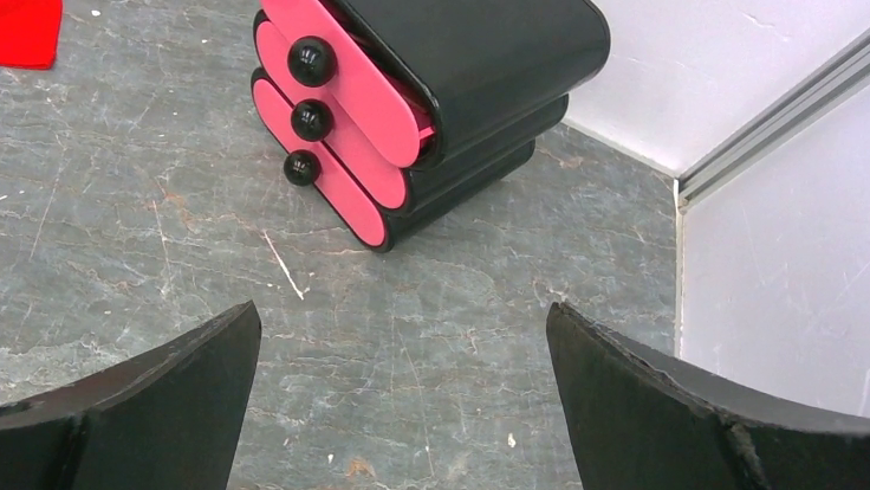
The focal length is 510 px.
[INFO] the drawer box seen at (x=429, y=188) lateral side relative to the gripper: right
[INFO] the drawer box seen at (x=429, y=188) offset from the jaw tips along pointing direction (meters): 0.19
